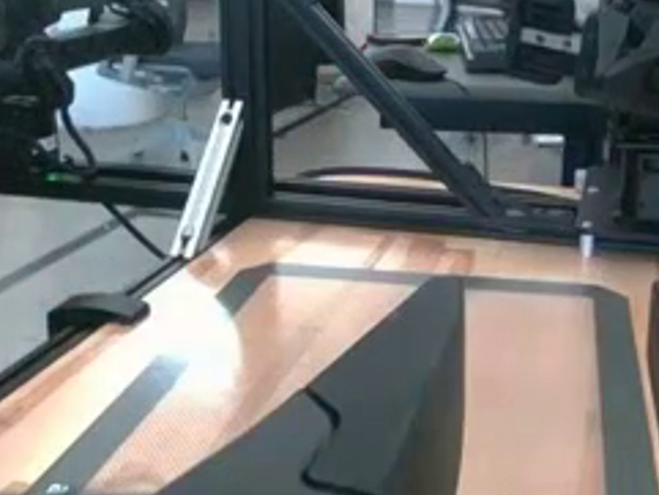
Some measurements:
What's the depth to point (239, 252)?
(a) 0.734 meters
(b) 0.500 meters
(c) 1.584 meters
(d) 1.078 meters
(a)

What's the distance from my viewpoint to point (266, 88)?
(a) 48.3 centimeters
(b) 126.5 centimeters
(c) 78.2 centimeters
(c)

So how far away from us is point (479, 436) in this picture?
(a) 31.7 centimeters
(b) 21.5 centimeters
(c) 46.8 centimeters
(c)

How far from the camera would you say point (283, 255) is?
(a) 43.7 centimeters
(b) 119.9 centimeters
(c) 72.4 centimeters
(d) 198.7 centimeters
(c)

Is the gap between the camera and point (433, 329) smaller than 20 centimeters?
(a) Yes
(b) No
(a)

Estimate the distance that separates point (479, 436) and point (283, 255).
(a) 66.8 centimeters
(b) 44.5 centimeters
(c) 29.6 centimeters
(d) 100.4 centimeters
(c)

